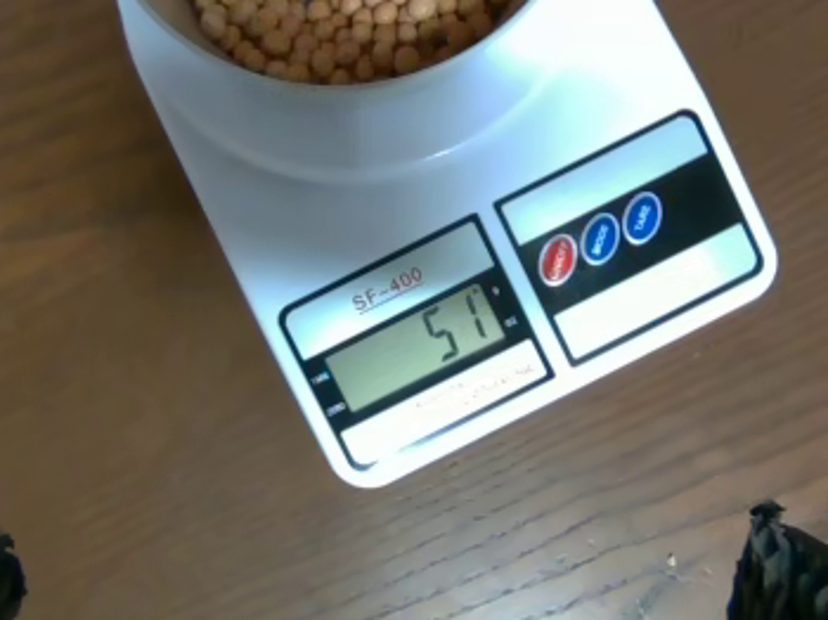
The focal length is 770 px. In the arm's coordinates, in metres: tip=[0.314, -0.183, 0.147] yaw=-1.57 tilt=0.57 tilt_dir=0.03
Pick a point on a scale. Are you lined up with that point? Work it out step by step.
Scale: at (410, 225)
Where the gripper would land: (386, 460)
Offset right in the image ≈ 0.007 m
Offset up in the image ≈ 0.070 m
Image right, in the arm's axes = (cos(yaw), sin(yaw)) = (cos(-1.57), sin(-1.57)) = (0.001, -1.000)
Image up, in the arm's axes = (-sin(yaw), cos(yaw)) = (1.000, 0.001)
Move = offset right × image right + offset up × image up = 0.007 × (0.001, -1.000) + 0.070 × (1.000, 0.001) = (0.070, -0.007) m
Goal = tip + move = (0.314, -0.183) + (0.070, -0.007) = (0.384, -0.190) m
Length of the move = √(0.070² + (-0.007)²) = 0.070 m
Lined up (within 0.02 m)? 0.070 ≥ 0.02, so no
